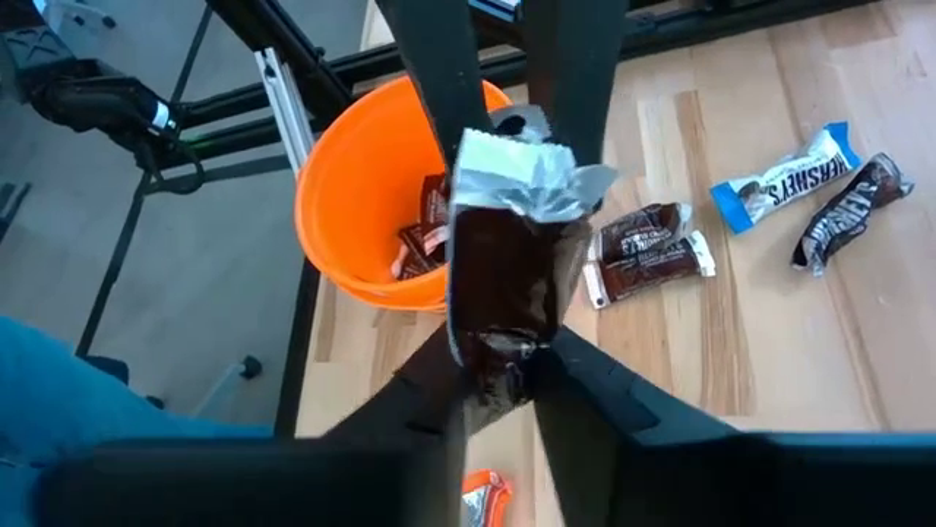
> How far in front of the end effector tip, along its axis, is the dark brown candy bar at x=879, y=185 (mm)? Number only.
175
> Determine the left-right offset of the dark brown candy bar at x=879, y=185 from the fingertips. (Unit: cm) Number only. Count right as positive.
22.8
